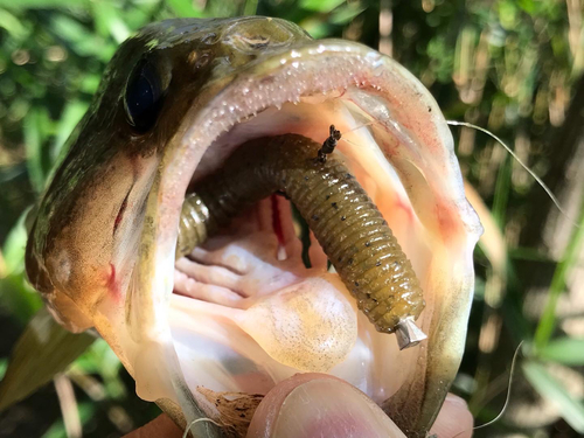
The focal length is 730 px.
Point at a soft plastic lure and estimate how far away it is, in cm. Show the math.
Pixel: (324, 217)
Edges: (226, 164), (424, 304)
Span in pixels = √((424 - 226)² + (304 - 164)²) = 242 px
Real span ≈ 3.5 cm
Depth = focal length · real span / span in pixels = 730 · 3.5 / 242 = 10.6 cm
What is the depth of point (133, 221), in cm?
9.8
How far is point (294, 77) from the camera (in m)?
0.087
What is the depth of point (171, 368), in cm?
9.3
